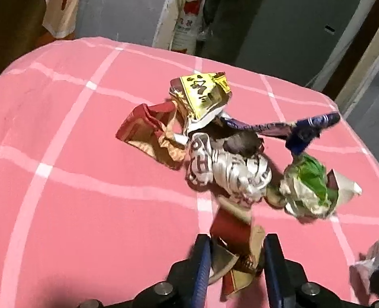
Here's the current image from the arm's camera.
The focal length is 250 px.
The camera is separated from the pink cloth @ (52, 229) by 113mm.
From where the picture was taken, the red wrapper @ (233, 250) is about 109mm away.
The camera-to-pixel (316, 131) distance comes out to 136mm.
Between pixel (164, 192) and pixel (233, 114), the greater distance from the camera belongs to pixel (233, 114).
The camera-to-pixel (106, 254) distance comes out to 114mm.
